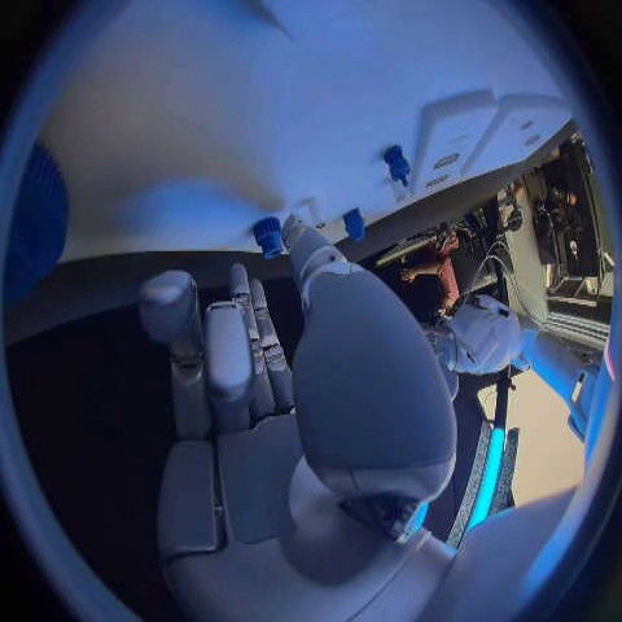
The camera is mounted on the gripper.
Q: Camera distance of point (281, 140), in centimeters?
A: 6 cm.
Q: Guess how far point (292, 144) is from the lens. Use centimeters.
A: 7 cm.
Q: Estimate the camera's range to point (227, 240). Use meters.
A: 0.13 m.
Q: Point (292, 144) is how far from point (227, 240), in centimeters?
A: 8 cm.
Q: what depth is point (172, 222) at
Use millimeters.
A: 77 mm.
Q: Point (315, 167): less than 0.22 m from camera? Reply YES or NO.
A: YES.
